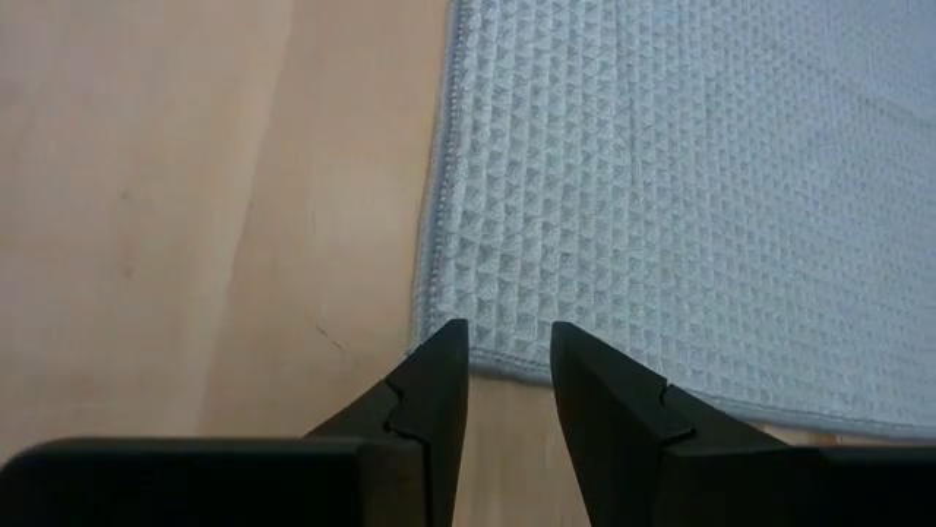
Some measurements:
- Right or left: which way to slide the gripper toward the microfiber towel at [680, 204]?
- The answer is right.
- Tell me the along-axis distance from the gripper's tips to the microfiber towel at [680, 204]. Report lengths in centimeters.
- Around 8.1 centimeters forward.
